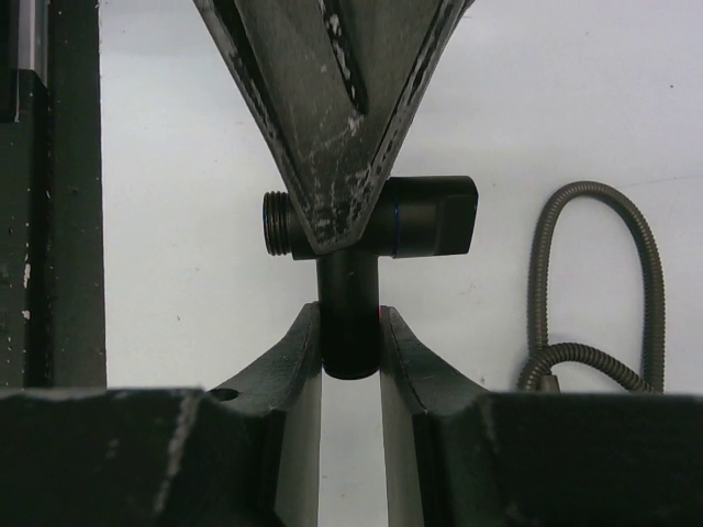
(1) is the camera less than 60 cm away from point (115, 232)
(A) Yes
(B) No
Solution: (A) Yes
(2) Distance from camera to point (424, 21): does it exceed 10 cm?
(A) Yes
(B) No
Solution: (B) No
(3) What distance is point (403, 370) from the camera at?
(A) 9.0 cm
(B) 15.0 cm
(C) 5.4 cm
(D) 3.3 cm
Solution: (A) 9.0 cm
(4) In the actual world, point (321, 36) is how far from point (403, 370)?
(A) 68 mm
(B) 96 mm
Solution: (A) 68 mm
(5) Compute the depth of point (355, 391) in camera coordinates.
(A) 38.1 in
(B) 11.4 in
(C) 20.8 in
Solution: (B) 11.4 in
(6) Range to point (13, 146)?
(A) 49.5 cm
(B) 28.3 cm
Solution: (B) 28.3 cm
